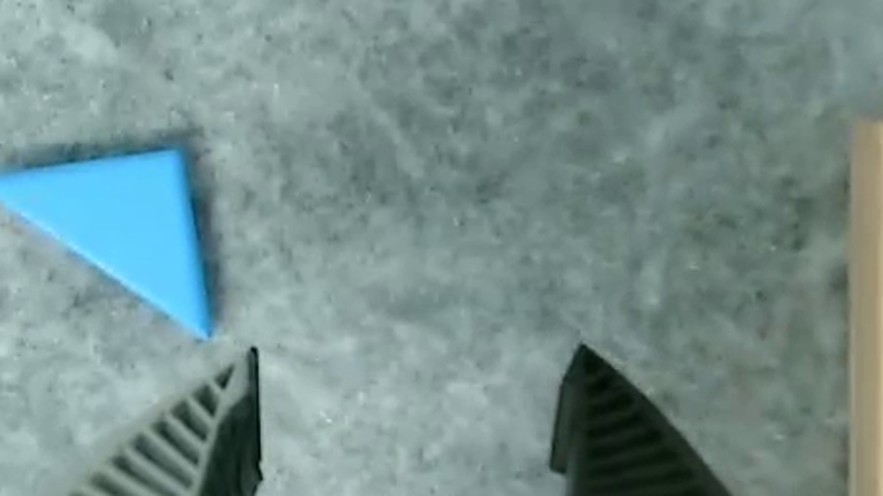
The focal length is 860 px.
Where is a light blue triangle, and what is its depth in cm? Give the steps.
Position in the image: (117, 225)
Edges: (90, 262), (163, 151)
Span in pixels = √((163 − 90)² + (262 − 151)²) = 133 px
Real span ≈ 2.2 cm
Distance from the camera = focal length × real span ÷ span in pixels = 860 × 2.2 ÷ 133 = 14.2 cm
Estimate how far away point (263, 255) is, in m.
0.15
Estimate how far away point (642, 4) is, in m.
0.14
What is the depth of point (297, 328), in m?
0.15
